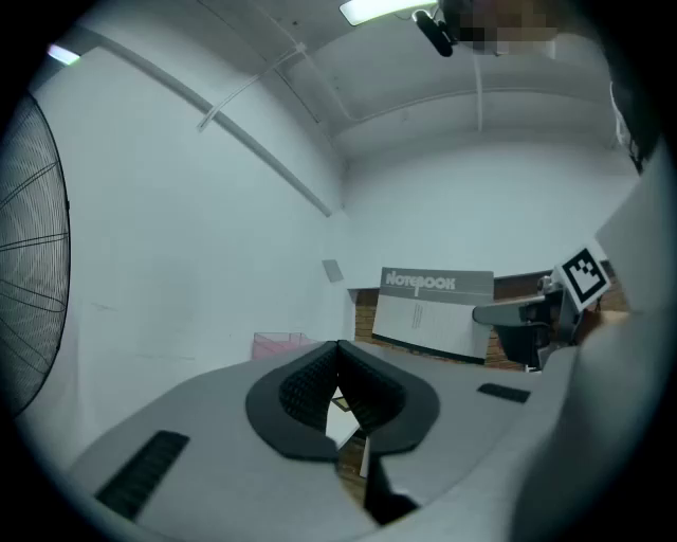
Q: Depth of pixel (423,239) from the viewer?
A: 114.1 cm.
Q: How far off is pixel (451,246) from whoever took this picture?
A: 102.4 cm.
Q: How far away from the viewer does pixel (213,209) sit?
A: 62.9 cm.
